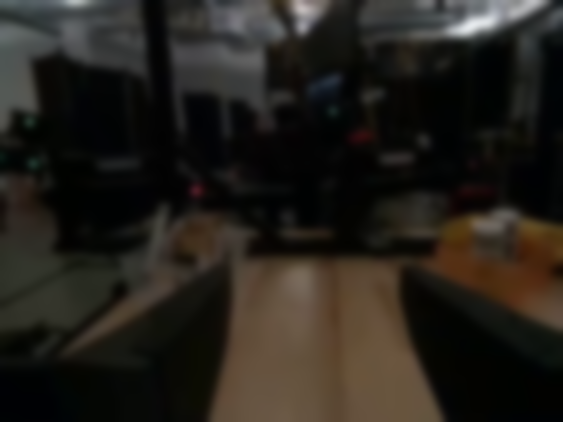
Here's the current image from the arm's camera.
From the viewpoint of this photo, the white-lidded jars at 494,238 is 0.545 m away.
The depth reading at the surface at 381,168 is 0.781 m.
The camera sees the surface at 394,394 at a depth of 0.367 m.
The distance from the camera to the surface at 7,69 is 4.243 m.
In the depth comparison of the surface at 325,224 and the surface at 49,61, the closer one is the surface at 325,224.
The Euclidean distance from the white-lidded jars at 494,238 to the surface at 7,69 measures 5.244 m.
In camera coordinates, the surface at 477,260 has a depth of 0.558 m.
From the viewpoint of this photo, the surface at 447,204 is 4.084 m away.
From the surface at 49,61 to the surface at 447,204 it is 3.909 m.
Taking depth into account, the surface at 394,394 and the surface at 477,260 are 0.283 m apart.
